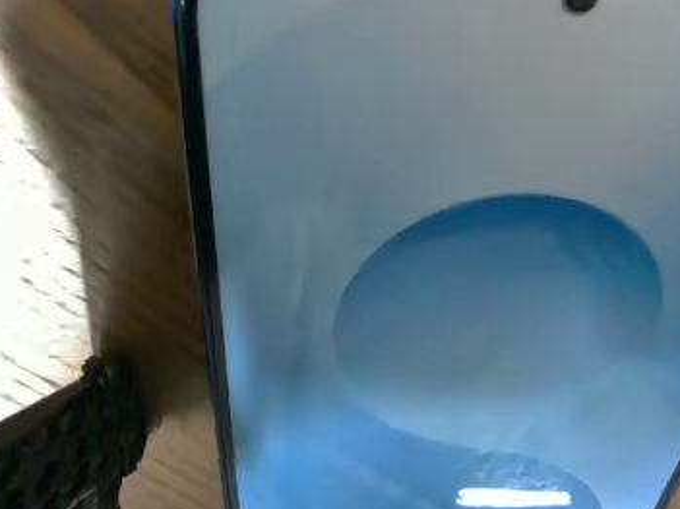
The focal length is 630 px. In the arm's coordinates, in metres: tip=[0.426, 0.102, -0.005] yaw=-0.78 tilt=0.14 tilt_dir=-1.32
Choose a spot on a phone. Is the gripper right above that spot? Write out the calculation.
Phone: at (525, 120)
Where the gripper would land: (418, 404)
Offset right in the image ≈ 0.012 m
Offset up in the image ≈ 0.046 m
Image right, in the arm's axes = (cos(yaw), sin(yaw)) = (cos(-0.78), sin(-0.78)) = (0.711, -0.703)
Image up, in the arm's axes = (-sin(yaw), cos(yaw)) = (0.703, 0.711)
Move = offset right × image right + offset up × image up = 0.012 × (0.711, -0.703) + 0.046 × (0.703, 0.711) = (0.041, 0.024) m
New position = tip + move = (0.426, 0.102) + (0.041, 0.024) = (0.467, 0.126) m
Length of the move = √(0.041² + 0.024²) = 0.048 m
Lined up (within 0.02 m)? 0.048 ≥ 0.02, so no
